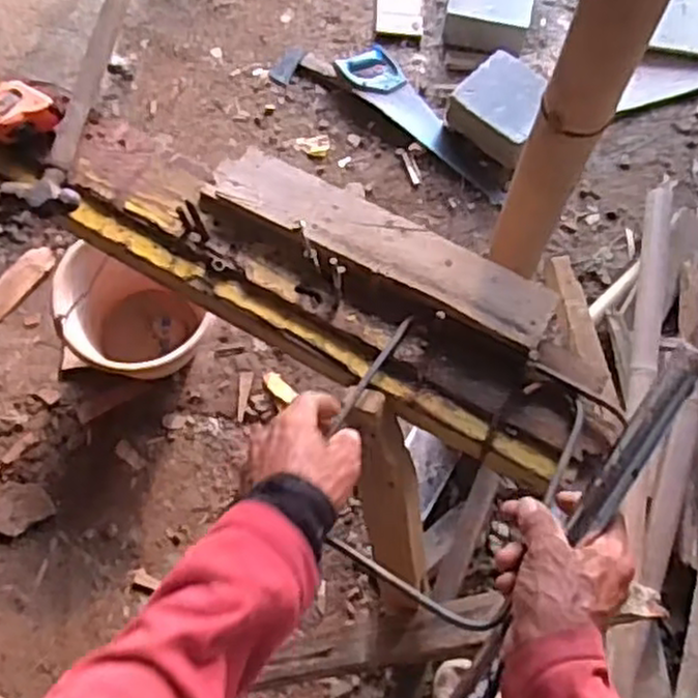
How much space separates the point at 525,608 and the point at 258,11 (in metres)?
1.884

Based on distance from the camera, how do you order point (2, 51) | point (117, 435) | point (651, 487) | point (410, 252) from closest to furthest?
1. point (410, 252)
2. point (651, 487)
3. point (117, 435)
4. point (2, 51)

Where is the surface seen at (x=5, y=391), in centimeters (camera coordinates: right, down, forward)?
(-67.3, 8.2, 152.2)

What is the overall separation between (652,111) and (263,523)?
181.4 centimetres

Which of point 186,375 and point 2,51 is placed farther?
point 2,51

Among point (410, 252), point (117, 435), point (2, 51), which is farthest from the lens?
point (2, 51)

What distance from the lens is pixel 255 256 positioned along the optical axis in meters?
0.691

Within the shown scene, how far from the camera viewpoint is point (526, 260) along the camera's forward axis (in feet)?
2.508

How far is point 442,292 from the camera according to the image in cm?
65.0

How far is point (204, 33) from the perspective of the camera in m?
1.950

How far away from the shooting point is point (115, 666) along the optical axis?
0.380 meters

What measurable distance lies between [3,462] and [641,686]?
48.19 inches

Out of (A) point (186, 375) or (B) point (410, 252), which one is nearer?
(B) point (410, 252)

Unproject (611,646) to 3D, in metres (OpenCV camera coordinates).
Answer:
(0.417, 0.471, 1.222)

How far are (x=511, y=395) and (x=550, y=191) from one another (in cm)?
20.5

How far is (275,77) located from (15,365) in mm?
935

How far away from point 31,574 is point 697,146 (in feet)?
5.686

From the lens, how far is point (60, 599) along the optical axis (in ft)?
4.642

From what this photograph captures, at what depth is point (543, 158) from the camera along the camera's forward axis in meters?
0.681

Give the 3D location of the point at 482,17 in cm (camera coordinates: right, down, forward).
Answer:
(34.5, -85.9, 190.1)

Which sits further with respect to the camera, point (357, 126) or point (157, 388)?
point (357, 126)

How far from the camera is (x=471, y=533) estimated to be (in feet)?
3.606

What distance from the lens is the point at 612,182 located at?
5.830 feet
